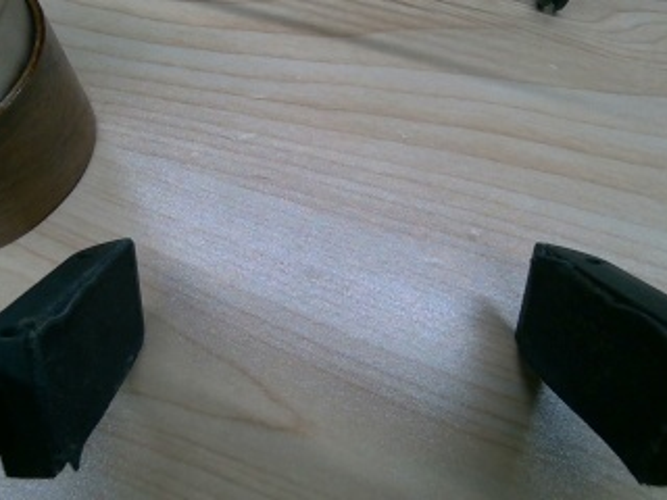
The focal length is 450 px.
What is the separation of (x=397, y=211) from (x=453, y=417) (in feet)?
0.164

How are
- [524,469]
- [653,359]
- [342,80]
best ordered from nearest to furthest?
[653,359]
[524,469]
[342,80]

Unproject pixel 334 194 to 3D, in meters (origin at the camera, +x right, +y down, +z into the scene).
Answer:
(0.000, -0.014, 0.118)

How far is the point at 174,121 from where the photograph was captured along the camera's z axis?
0.124 meters

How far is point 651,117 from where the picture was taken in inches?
5.43

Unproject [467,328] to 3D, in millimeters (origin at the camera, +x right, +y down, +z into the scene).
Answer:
(30, 18, 105)

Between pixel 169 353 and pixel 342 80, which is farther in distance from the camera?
pixel 342 80

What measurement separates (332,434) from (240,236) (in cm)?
5.0

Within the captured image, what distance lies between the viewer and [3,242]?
0.334 feet

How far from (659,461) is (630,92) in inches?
4.54

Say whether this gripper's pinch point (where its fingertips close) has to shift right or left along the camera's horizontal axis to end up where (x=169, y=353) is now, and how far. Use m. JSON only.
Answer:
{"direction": "left", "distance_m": 0.034}

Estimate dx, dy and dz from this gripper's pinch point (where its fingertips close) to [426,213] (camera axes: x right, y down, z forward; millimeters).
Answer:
(25, -16, 5)

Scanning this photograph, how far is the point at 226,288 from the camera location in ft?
0.340

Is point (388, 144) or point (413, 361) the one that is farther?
point (388, 144)

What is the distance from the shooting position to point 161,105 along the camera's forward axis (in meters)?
0.126

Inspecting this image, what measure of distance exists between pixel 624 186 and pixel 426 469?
9.1cm

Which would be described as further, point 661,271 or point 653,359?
point 661,271

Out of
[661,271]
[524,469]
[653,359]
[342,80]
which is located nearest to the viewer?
[653,359]

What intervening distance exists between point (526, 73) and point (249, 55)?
0.277 ft

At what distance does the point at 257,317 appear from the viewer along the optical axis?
10.1 centimetres

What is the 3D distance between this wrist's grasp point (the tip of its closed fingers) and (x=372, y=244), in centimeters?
1.3

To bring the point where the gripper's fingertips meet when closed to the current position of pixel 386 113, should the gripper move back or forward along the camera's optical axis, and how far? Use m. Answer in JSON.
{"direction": "forward", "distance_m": 0.018}

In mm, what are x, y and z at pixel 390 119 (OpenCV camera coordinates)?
(16, -37, 130)

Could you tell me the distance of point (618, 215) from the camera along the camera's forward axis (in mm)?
122

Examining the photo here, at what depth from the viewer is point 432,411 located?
3.78 inches

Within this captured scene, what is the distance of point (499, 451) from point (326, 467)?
35 mm

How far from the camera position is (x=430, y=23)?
0.150 meters
